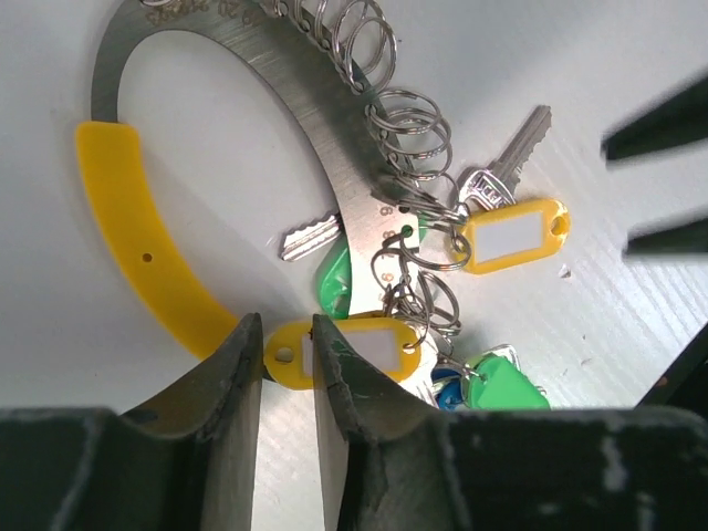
In the photo, the yellow tag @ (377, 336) appears, relative to the yellow-tagged key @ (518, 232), more to the left.
The answer for where the yellow tag is vertically in the image relative to the yellow-tagged key is down.
